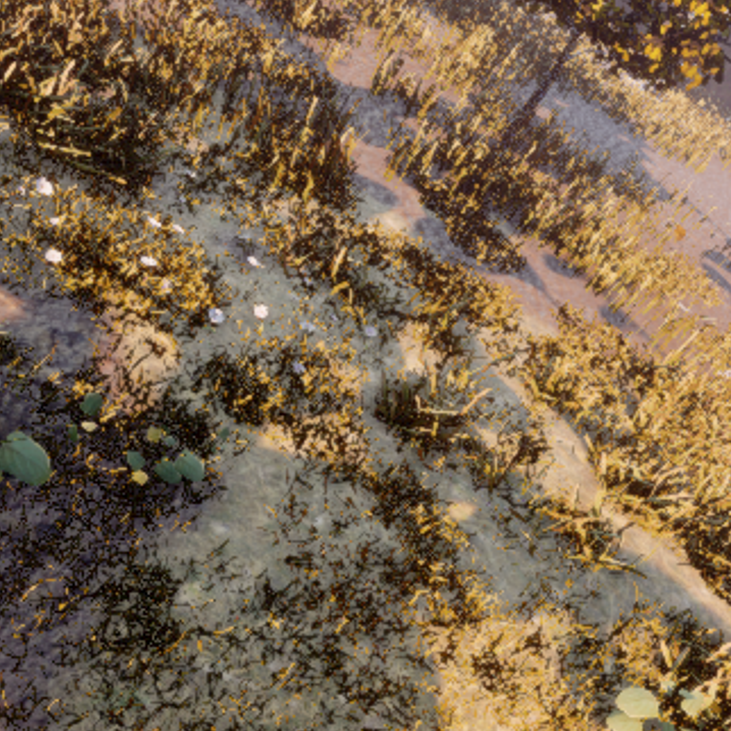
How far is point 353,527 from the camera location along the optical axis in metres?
10.1

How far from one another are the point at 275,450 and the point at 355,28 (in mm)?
23630

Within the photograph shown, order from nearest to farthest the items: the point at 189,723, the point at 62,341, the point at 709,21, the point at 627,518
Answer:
the point at 189,723, the point at 62,341, the point at 627,518, the point at 709,21

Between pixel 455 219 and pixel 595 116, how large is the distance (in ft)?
68.6

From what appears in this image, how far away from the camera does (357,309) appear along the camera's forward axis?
14065 mm

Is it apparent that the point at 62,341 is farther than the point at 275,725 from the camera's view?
Yes

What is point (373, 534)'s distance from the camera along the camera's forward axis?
33.3ft

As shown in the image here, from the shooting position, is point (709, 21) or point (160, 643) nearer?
point (160, 643)

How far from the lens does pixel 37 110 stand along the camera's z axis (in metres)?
12.7

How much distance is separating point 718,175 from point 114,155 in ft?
132

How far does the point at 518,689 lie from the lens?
29.2 feet

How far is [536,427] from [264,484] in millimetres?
6292

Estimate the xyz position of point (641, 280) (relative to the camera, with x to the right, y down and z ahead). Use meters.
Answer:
(8.47, -2.48, 23.58)

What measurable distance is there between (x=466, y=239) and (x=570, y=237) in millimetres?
4513

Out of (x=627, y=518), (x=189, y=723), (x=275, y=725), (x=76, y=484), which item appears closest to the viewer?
(x=189, y=723)

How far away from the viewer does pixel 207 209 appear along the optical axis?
1492cm

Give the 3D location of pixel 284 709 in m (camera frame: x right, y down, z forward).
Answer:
(-0.91, 3.89, 7.71)

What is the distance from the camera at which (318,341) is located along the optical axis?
43.4ft

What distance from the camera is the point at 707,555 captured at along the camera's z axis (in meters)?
13.3

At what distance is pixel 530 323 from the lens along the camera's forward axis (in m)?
18.9

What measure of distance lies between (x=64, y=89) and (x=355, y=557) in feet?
32.6

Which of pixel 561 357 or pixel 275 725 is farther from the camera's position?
pixel 561 357

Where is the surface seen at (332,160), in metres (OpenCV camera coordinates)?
(-0.84, -4.81, 18.36)
